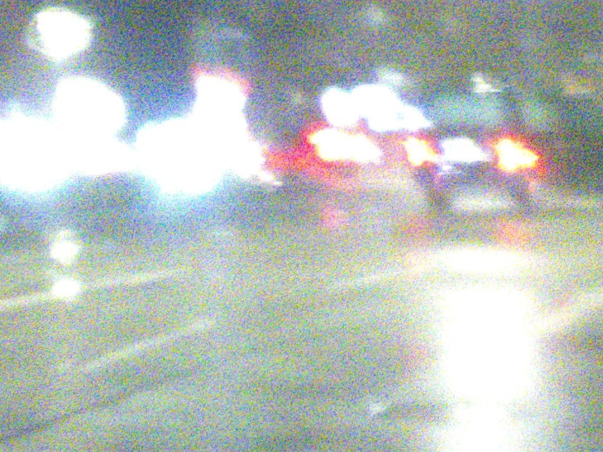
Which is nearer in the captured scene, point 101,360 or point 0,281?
point 101,360

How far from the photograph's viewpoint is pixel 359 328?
612 inches

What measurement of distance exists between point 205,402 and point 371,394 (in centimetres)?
102

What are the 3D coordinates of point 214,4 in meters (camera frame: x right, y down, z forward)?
(-1.81, -4.57, 45.33)

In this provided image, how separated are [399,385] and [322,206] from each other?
33.1 meters

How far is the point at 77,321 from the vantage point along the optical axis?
16.0 m

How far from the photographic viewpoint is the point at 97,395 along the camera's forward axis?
39.2ft

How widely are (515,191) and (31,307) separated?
17.2 meters

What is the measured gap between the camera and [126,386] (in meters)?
12.3

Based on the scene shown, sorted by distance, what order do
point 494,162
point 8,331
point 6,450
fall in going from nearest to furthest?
point 6,450 < point 8,331 < point 494,162

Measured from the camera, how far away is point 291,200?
4557cm

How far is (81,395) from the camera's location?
1194 centimetres

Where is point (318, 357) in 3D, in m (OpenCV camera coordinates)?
(0.11, 0.83, 14.00)

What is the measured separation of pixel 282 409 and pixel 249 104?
3423cm

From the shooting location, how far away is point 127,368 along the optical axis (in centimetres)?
1324

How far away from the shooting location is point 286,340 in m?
14.6

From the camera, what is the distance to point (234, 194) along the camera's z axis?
45.5 metres

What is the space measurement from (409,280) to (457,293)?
1425 millimetres

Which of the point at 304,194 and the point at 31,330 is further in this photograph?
the point at 304,194

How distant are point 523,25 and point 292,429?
117 feet

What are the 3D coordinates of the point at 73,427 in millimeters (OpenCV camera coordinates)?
(-1106, 974, 10637)

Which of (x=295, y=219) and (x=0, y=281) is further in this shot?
(x=295, y=219)

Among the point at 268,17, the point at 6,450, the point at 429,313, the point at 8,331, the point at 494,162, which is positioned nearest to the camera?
the point at 6,450
